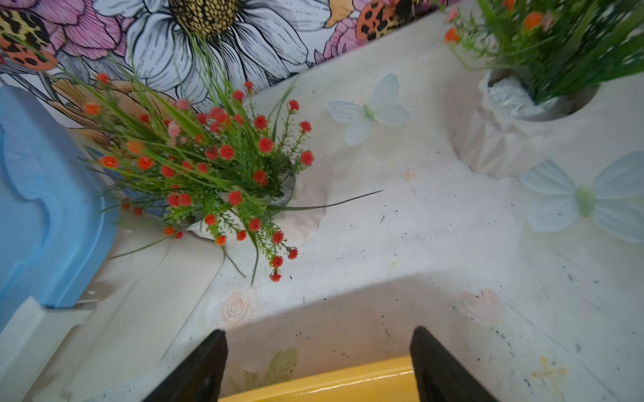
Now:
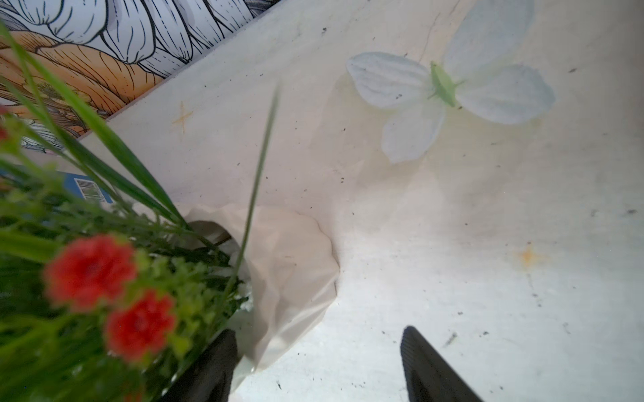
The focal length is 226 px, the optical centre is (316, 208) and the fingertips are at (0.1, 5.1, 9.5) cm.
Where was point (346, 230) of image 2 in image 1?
[329, 181]
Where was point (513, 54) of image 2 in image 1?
[394, 100]
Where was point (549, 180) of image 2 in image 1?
[411, 145]
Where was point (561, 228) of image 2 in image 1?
[418, 162]
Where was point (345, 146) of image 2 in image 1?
[326, 141]
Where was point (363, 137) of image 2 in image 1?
[335, 137]
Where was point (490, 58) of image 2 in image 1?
[386, 102]
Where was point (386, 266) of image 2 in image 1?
[350, 192]
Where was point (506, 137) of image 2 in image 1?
[395, 131]
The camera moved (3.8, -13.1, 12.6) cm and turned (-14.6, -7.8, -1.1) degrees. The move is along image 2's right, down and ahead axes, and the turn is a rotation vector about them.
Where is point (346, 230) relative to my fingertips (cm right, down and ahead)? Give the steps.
Match in image 1: (329, 181)
Lens distortion: small
With the camera's turn undone = (329, 181) rotated by (14.6, 7.8, 1.1) degrees = (364, 119)
Disparity in y = 119 - 230 = -111 px
Pixels from centre = 119 - 208 = -89 px
Depth = (focal length * move down - pixels from centre * move ahead) / disparity = (226 * (-13.1) - (-89) * 12.6) / (-111) = (-2960.6 - (-1121.4)) / (-111) = -1839.2 / (-111) = 16.6 cm
Right of the camera = (x - centre x) * depth / focal length = (346 - 316) * 16.6 / 226 = 2.2 cm
Down from the camera = (y - centre y) * depth / focal length = (230 - 208) * 16.6 / 226 = 1.6 cm
Offset = (right, down, depth) - fingertips = (2.2, 1.6, 16.6) - (0.1, 5.1, 9.5) = (2.1, -3.5, 7.1) cm
Between the fingers? no
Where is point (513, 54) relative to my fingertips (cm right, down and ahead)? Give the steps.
Match in image 1: (394, 100)
Lens distortion: small
With the camera's turn undone = (394, 100) rotated by (14.6, 7.8, 1.1) degrees = (453, 8)
Disparity in x = 453 - 513 = -60 px
Pixels from centre = 453 - 316 = 137 px
Depth = (focal length * move right - pixels from centre * move ahead) / disparity = (226 * 3.8 - 137 * 12.6) / (-60) = (858.8 - 1726.2) / (-60) = -867.4 / (-60) = 14.5 cm
Right of the camera ~ 12.7 cm
Down from the camera ~ -9.2 cm
Offset = (right, down, depth) - fingertips = (12.7, -9.2, 14.5) - (0.1, 5.1, 9.5) = (12.6, -14.3, 5.0) cm
Between the fingers? no
